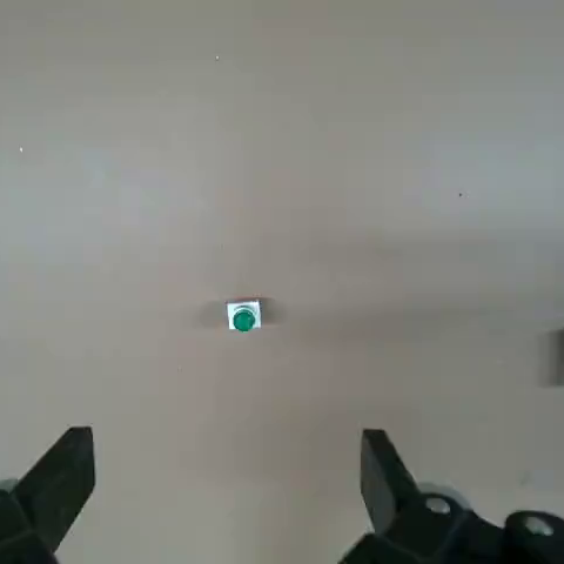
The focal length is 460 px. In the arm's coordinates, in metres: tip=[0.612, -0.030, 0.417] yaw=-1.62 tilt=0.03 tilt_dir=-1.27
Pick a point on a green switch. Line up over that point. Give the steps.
Green switch: pixel (242, 317)
Where the gripper would land: (244, 290)
Offset right in the image ~ -0.002 m
Offset up in the image ~ -0.022 m
Image right, in the arm's axes = (cos(yaw), sin(yaw)) = (cos(-1.62), sin(-1.62)) = (-0.049, -0.999)
Image up, in the arm's axes = (-sin(yaw), cos(yaw)) = (0.999, -0.049)
Move = offset right * image right + offset up * image up = -0.002 * (-0.049, -0.999) + (-0.022) * (0.999, -0.049) = (-0.022, 0.003) m
New position = tip + move = (0.612, -0.030) + (-0.022, 0.003) = (0.590, -0.027) m
Distance to move = sqrt((-0.022)**2 + 0.003**2) = 0.022 m
Already lined up (within 0.02 m)? 0.022 >= 0.02, so no
